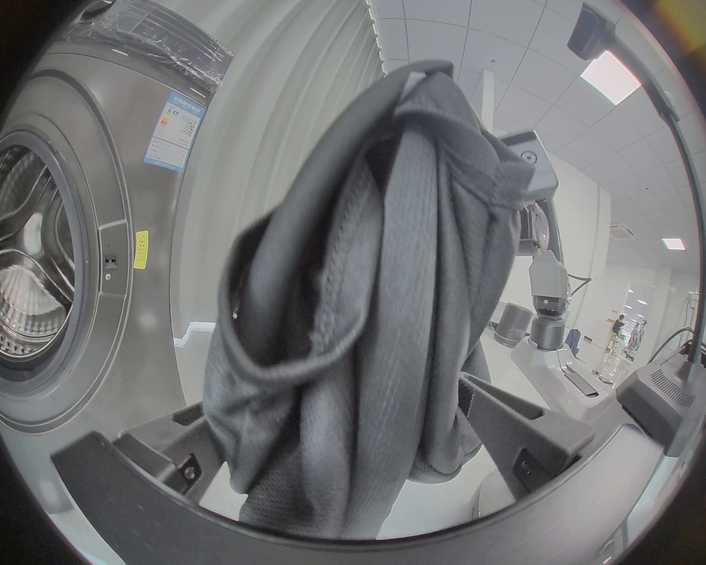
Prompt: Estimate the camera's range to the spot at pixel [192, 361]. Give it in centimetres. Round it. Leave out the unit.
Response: 57

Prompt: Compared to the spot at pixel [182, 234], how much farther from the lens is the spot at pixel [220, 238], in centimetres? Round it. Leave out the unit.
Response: 20

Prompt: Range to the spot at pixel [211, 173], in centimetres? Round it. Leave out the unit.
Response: 63

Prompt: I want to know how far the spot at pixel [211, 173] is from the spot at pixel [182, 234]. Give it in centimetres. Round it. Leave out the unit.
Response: 30

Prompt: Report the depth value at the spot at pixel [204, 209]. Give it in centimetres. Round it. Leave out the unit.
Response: 67

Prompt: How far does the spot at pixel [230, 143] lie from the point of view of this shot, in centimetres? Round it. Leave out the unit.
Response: 63

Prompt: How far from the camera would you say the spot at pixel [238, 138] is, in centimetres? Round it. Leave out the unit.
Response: 64

